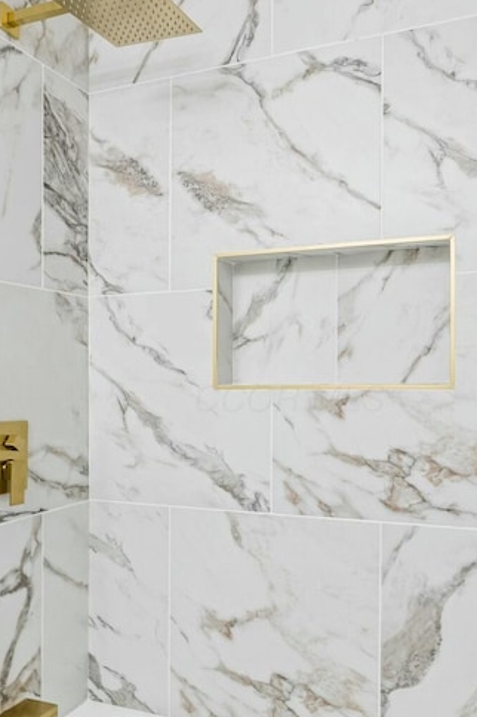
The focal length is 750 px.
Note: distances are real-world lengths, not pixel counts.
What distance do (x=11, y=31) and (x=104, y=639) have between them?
1.53m

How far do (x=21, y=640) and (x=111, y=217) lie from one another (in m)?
1.10

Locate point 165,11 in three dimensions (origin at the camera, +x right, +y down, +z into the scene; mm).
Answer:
(-151, -731, 1638)

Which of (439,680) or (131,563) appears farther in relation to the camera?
(131,563)

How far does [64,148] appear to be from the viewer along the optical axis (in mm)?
2011

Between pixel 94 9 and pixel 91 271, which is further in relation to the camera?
pixel 91 271

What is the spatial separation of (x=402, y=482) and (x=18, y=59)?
1342 millimetres

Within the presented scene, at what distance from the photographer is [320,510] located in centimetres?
175

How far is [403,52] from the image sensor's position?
5.66ft

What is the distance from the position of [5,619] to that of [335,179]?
1.28 metres

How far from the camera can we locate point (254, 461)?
1834 millimetres

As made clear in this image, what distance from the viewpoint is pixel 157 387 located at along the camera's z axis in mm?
1966

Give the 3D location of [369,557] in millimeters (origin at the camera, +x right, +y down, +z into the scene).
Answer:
(304, 461, 1691)

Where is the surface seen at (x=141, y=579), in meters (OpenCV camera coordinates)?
(-0.25, 0.58, 1.96)

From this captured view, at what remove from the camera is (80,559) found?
2.00 meters

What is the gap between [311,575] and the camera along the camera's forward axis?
1751 mm

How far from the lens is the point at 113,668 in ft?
6.54

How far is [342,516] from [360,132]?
2.94 ft

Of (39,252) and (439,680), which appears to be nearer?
(439,680)

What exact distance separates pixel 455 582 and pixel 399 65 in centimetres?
117

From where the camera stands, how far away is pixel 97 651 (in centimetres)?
202
